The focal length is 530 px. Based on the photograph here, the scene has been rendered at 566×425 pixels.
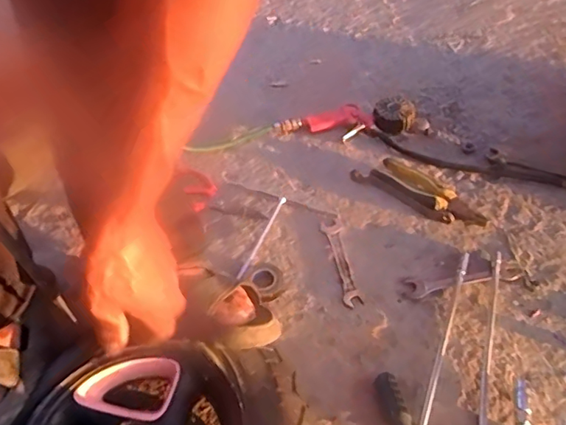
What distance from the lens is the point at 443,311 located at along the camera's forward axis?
0.69 m

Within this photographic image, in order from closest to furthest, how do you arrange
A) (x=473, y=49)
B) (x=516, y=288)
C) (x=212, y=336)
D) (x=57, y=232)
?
(x=212, y=336), (x=516, y=288), (x=57, y=232), (x=473, y=49)

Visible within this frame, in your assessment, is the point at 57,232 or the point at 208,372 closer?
the point at 208,372

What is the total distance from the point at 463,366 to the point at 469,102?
0.58m

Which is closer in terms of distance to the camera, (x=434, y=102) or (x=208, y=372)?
(x=208, y=372)

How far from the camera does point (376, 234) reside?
79.8 centimetres

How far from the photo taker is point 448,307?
0.70 metres

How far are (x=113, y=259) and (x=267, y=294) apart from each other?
0.33 m

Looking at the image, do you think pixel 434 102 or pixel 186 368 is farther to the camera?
pixel 434 102

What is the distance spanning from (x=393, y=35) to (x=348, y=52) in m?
0.12

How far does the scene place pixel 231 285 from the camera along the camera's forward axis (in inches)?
24.41

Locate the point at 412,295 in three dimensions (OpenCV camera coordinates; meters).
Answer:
(0.175, 0.112, 0.715)

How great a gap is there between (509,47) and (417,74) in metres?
0.23

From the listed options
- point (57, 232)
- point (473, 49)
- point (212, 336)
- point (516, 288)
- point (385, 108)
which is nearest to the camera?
point (212, 336)

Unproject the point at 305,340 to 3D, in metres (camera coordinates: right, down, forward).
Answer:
(0.029, 0.164, 0.678)

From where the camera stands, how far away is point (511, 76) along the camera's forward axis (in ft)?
3.50

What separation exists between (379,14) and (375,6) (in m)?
0.05

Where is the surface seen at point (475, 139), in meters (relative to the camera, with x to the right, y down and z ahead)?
(0.343, -0.129, 0.941)

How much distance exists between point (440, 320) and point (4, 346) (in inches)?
20.63

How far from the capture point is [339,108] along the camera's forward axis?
39.13 inches

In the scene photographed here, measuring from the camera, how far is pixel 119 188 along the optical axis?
1.278ft

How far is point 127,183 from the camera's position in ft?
1.26

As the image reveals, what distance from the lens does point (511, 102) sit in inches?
40.02
